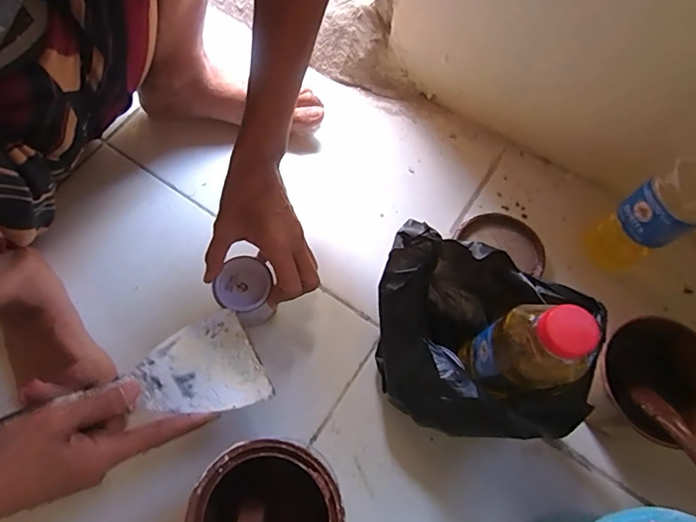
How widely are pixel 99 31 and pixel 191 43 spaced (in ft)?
0.396

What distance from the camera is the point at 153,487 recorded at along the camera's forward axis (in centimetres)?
39.9

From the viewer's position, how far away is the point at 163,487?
0.401m

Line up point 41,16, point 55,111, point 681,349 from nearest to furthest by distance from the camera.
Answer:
point 41,16 < point 55,111 < point 681,349

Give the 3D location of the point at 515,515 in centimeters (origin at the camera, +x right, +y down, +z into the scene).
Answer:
(14.4, 22.1, 40.3)

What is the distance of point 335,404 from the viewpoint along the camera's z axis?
0.441 meters

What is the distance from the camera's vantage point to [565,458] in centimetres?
42.6

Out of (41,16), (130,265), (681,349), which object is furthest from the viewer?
(130,265)

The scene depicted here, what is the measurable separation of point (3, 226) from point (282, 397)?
0.273 meters

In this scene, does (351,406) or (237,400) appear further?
(351,406)

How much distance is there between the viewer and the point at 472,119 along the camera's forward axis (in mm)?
557

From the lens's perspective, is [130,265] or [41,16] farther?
[130,265]

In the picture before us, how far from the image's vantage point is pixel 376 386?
445 mm

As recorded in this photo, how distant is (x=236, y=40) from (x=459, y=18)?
1.425ft

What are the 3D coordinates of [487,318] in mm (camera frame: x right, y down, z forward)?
(136, 56, 456)

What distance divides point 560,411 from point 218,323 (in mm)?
272

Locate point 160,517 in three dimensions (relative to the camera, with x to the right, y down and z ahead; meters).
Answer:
(-0.168, 0.228, 0.393)

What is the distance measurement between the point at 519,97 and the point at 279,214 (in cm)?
30.9

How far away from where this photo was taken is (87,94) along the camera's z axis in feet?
1.255

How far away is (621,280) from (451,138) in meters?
0.238

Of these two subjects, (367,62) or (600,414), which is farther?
(367,62)

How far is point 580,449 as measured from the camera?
0.429 metres

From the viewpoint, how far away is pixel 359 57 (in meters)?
0.561
